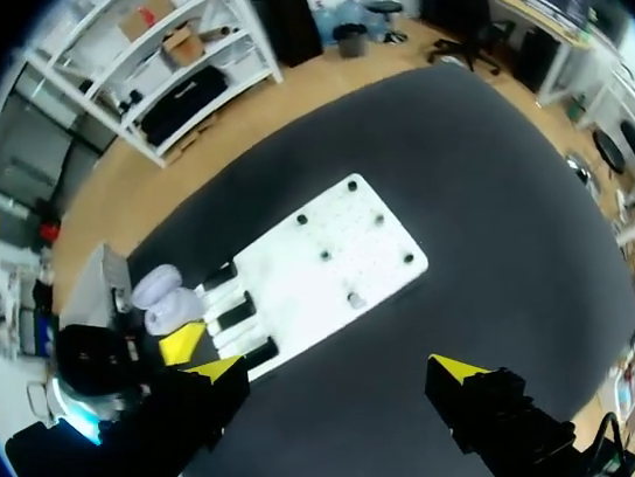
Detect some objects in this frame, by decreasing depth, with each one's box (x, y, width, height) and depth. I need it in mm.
1. white metal shelf: [155, 68, 117, 89]; 1287 mm
2. black bag: [140, 65, 88, 81]; 1164 mm
3. white board: [196, 174, 232, 207]; 302 mm
4. yellow block: [159, 322, 46, 44]; 150 mm

